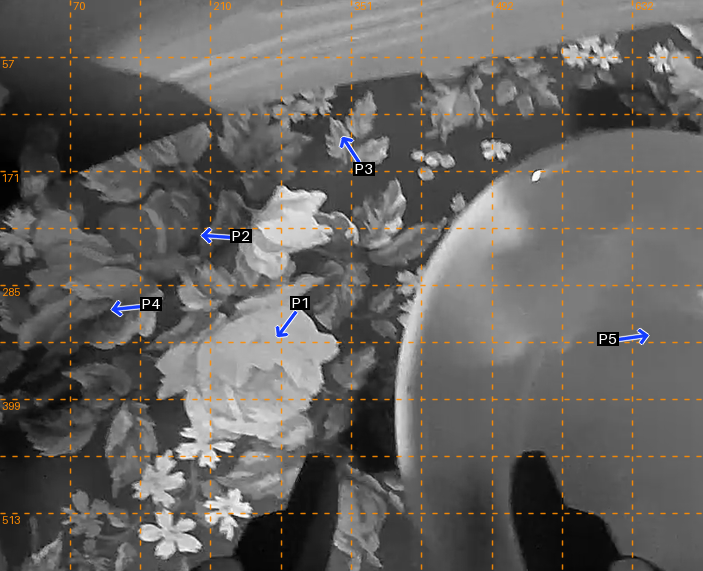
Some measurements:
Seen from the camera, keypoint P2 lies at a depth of 177 mm.
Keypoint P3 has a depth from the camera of 202 mm.
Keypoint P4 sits 161 mm from the camera.
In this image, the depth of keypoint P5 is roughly 143 mm.
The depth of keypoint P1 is 164 mm.
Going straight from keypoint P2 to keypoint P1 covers 44 mm.
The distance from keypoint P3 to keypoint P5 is 128 mm.
